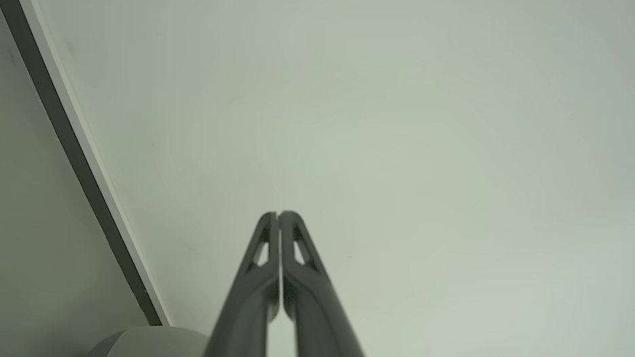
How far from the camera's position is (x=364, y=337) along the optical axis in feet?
3.173

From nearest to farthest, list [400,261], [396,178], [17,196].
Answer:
[17,196] < [396,178] < [400,261]

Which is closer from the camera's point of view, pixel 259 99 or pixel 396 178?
pixel 259 99

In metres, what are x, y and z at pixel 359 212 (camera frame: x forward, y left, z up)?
(0.758, -0.092, -0.076)

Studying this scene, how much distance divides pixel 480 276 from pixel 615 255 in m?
0.305

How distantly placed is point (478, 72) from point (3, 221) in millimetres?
857

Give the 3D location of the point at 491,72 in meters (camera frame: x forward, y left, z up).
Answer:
(0.629, -0.303, 0.185)

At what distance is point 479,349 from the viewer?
1011 mm

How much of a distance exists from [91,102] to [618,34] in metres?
0.946

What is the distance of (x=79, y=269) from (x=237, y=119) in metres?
0.481

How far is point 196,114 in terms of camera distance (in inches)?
24.67

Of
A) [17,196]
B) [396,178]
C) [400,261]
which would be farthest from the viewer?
[400,261]

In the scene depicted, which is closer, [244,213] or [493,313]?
[244,213]

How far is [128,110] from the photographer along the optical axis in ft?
2.009

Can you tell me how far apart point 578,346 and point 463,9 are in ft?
3.374

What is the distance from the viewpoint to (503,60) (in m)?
0.618

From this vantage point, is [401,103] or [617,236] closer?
[401,103]

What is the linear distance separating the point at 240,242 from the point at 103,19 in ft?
1.739

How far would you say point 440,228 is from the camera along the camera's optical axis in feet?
2.593

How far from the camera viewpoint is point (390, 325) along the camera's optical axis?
37.30 inches

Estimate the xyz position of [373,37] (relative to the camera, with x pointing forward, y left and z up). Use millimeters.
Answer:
(586, -92, 238)

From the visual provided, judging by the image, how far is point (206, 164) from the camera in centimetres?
67.8

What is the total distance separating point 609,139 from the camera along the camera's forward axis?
2.294 ft
